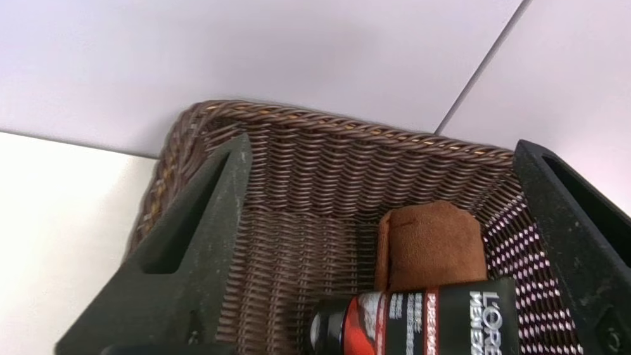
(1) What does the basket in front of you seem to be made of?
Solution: Woven wicker or rattan-like strands
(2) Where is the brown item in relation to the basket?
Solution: Inside the basket
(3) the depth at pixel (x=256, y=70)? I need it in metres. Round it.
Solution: 0.27
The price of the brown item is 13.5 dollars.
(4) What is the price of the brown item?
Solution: 13.5 dollars
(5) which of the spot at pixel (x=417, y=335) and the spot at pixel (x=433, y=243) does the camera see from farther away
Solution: spot at pixel (x=433, y=243)
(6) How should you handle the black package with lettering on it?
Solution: Close your jaws gently around its sides and lift it slowly so it doesn't get squashed or catch on its surroundings.
